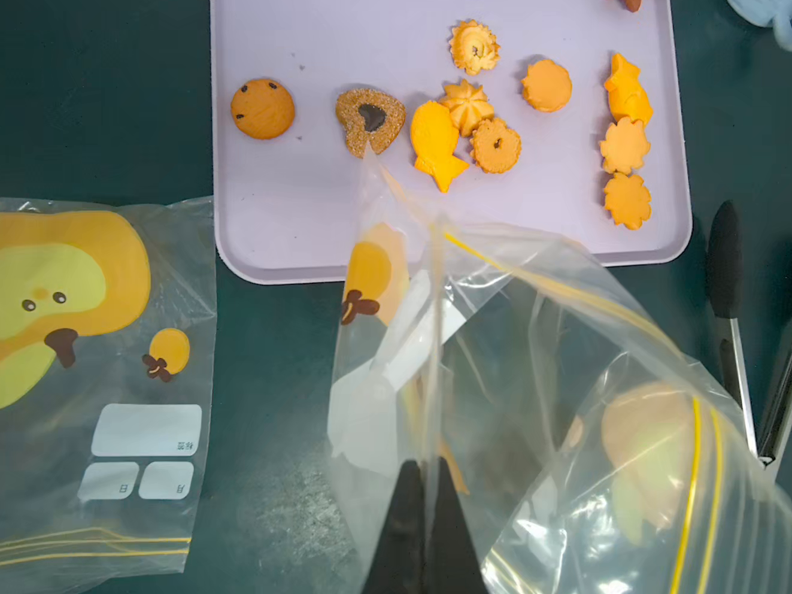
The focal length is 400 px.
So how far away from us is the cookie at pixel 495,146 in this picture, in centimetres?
Looks like 32.0 centimetres.

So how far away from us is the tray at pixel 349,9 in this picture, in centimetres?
Looks like 30.9 centimetres.

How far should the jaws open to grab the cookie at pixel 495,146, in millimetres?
roughly 40 millimetres

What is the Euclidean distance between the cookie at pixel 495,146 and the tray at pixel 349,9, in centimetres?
Estimated: 14.9 centimetres.

